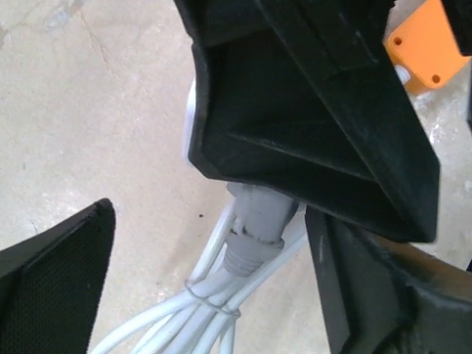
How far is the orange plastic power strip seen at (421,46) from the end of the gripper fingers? 20.8 cm
